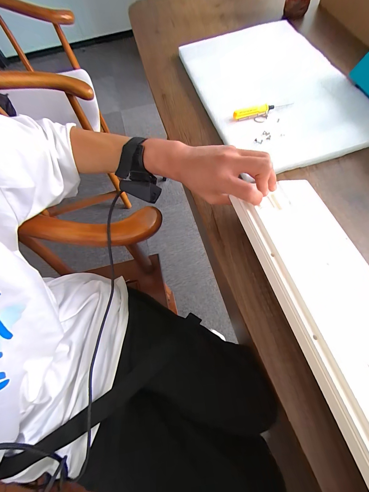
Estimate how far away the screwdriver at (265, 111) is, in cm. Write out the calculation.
Opposite edges: (232, 116), (292, 104)
Physical size across the line of sight ≈ 11.7 cm
Size in the image = sqrt((292 - 232)^2 + (116 - 104)^2) = 61 px
Focal length ≈ 210 px
Depth = focal length * physical size / size in the image = 210 * 11.7 / 61 = 40.3 cm
